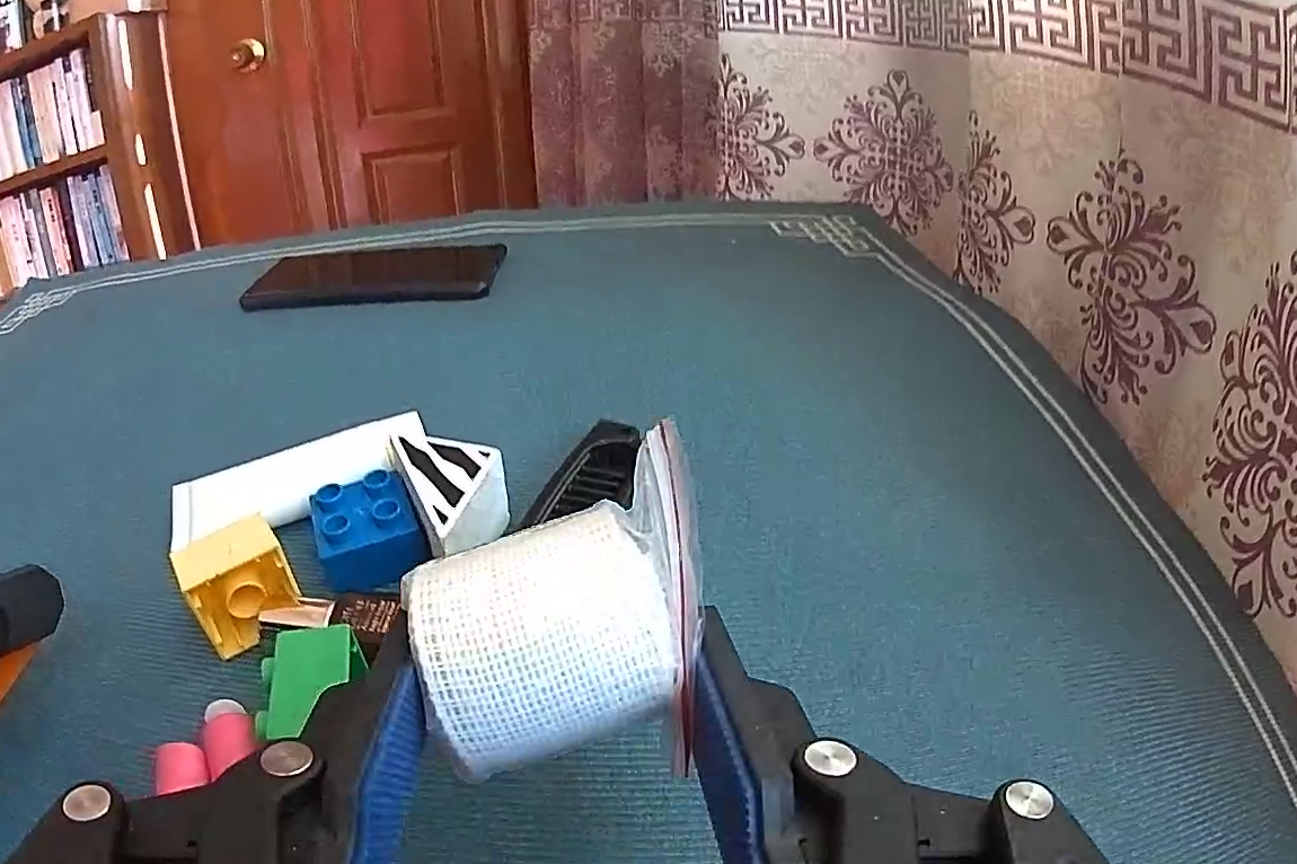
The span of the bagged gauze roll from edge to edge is 47 millimeters.
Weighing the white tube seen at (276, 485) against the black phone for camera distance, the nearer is the white tube.
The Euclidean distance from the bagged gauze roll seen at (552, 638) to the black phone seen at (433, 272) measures 345 millimeters.
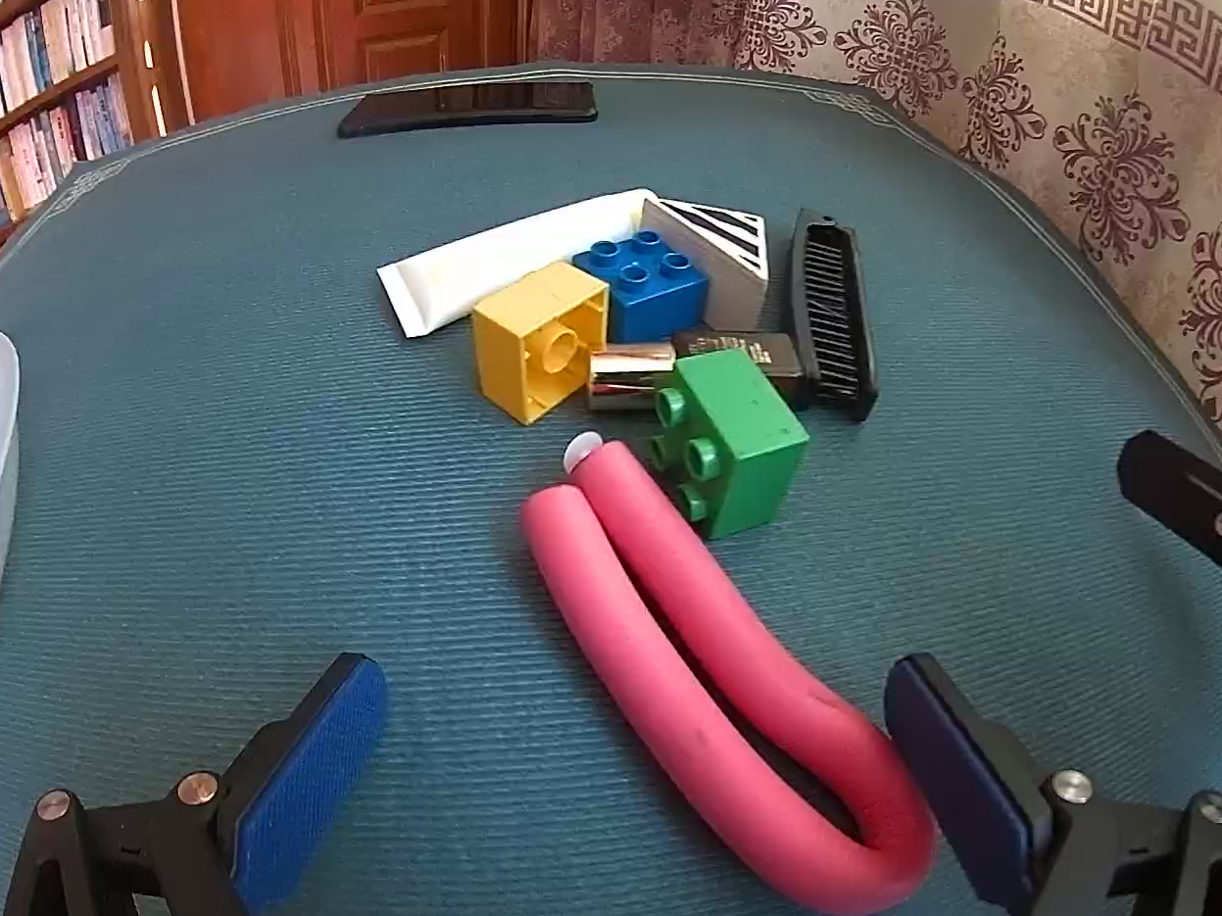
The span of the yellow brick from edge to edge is 42 millimeters.
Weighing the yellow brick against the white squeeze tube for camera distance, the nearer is the yellow brick.
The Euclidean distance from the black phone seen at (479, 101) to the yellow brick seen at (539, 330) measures 278 millimeters.
